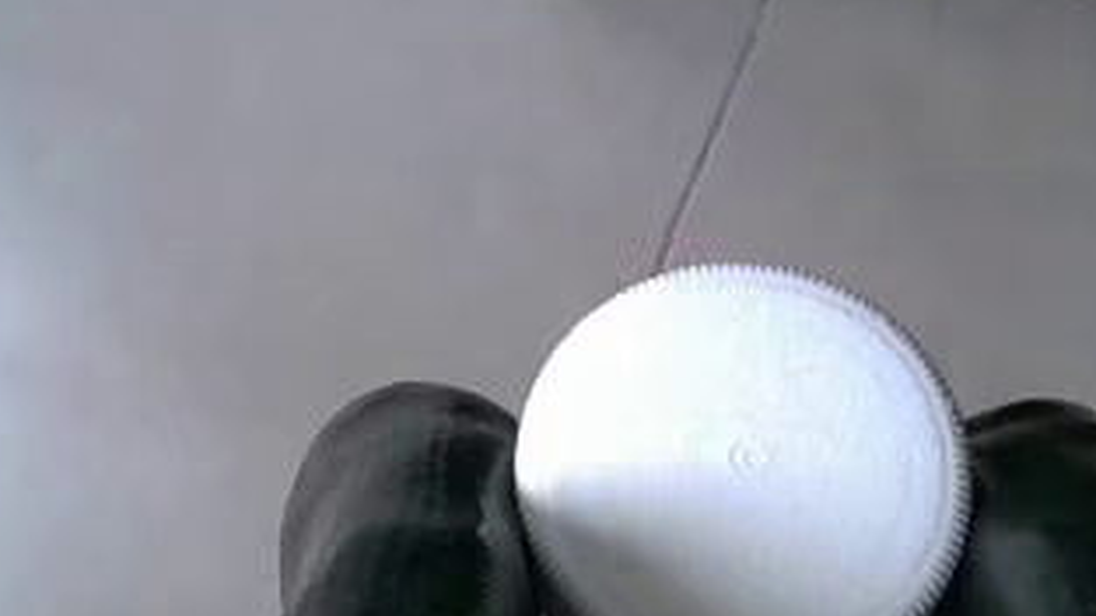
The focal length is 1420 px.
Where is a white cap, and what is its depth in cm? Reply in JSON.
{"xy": [737, 449], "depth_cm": 8.4}
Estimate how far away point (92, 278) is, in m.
0.679
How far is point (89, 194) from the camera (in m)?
0.678
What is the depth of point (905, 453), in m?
0.081
